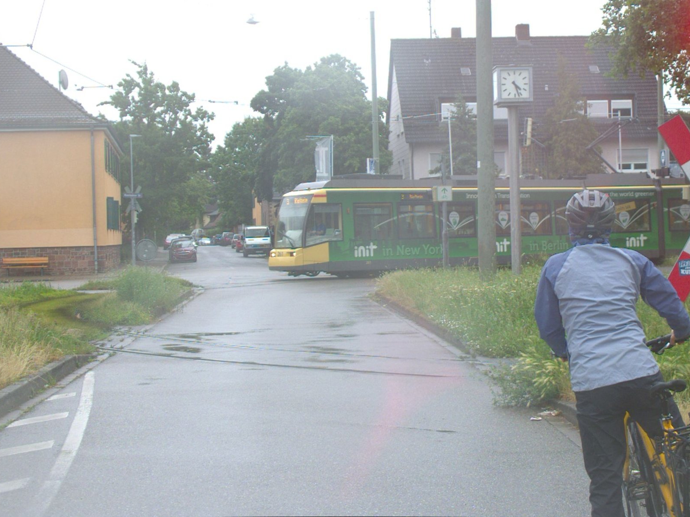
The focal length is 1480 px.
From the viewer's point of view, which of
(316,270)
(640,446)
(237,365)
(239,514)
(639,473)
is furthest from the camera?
(316,270)

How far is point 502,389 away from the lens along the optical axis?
12.3 m

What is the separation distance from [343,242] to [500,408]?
36.8 m

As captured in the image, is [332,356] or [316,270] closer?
[332,356]

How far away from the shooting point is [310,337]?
2086 cm

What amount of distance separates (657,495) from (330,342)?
13576mm

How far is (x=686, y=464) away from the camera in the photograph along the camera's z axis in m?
5.71

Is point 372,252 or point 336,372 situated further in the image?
point 372,252

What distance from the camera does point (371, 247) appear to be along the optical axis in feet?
161

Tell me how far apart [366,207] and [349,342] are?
29521mm

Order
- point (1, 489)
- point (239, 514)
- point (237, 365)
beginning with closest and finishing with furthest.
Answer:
point (239, 514) < point (1, 489) < point (237, 365)

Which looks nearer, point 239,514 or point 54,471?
point 239,514

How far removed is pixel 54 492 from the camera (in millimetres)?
8671

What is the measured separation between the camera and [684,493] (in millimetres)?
5890

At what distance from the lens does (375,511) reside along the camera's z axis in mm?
8070

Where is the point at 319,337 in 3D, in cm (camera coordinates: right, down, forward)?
(-36, 111, 2090)

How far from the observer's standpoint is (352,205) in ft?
161

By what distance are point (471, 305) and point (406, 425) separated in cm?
1101

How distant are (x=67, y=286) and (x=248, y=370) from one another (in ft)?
75.4

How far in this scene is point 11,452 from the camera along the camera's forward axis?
988 centimetres

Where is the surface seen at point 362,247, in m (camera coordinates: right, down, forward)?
(0.58, -0.36, 49.08)

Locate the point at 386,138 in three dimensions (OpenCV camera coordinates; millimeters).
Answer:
(1935, -5623, 69698)

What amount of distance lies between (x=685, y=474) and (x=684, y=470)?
4.1 inches
